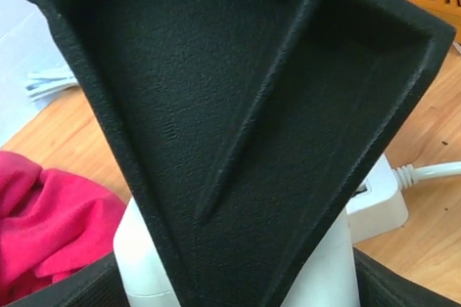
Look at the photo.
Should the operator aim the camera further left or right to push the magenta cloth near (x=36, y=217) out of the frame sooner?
right
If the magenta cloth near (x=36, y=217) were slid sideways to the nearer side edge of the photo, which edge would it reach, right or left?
left
